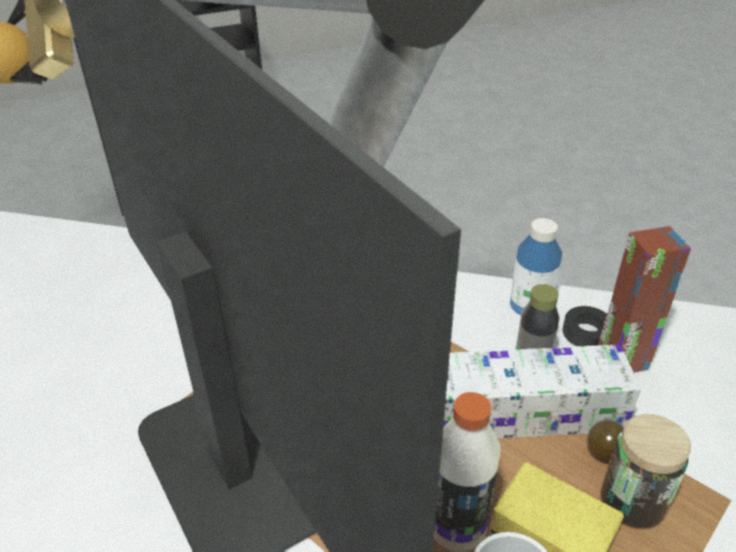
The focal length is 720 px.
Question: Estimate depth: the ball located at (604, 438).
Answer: 720 millimeters

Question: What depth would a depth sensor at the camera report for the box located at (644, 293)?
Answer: 756 millimeters

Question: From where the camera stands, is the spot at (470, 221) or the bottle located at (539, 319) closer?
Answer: The bottle located at (539, 319)

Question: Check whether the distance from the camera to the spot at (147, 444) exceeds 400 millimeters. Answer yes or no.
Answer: Yes

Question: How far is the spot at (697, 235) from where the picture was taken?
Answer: 2543 millimeters

